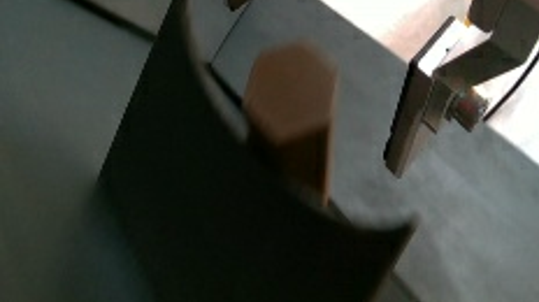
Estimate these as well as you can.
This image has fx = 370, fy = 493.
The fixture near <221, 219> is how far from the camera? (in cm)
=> about 12 centimeters
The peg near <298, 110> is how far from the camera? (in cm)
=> about 12 centimeters
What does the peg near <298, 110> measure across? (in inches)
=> about 1 inch
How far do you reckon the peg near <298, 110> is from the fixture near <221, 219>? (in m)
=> about 0.04 meters
